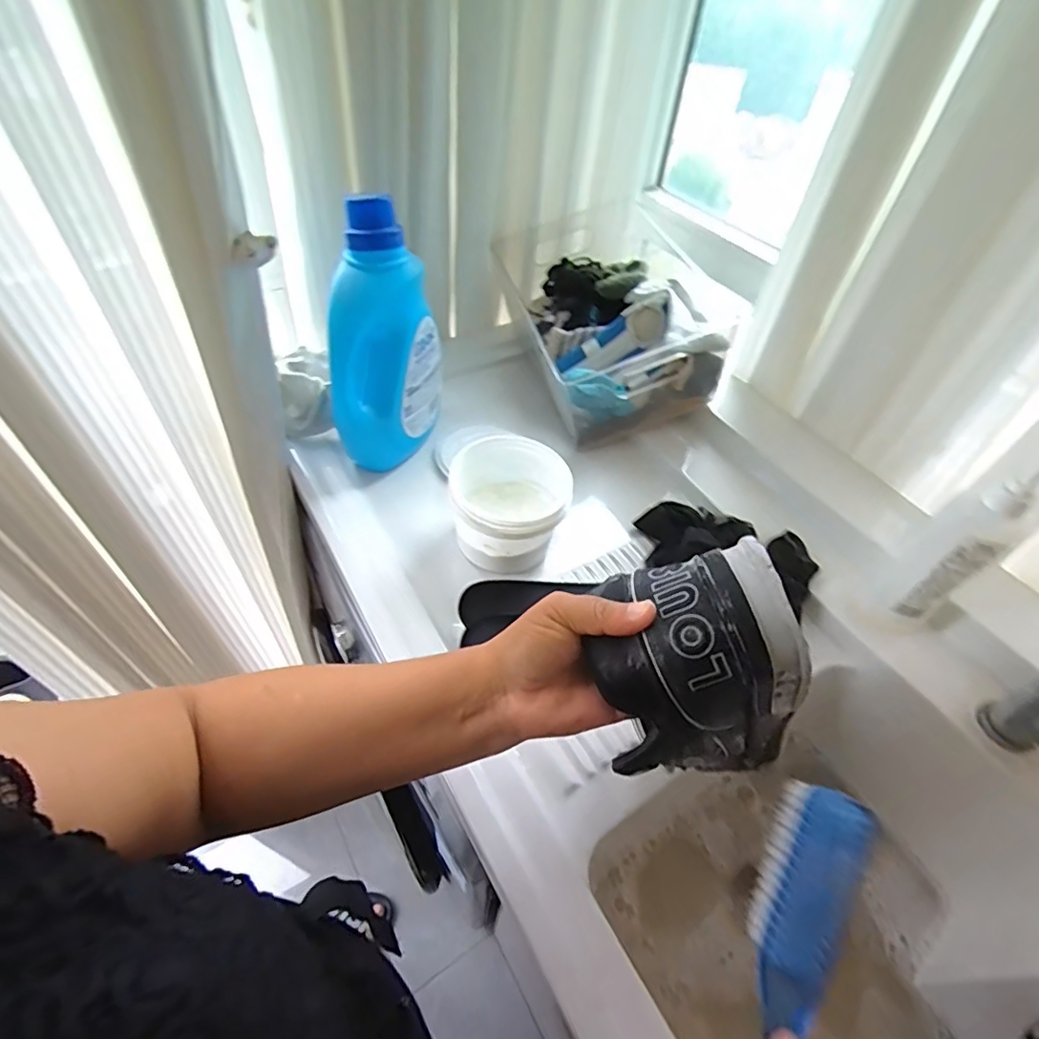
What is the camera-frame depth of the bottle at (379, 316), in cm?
63.0
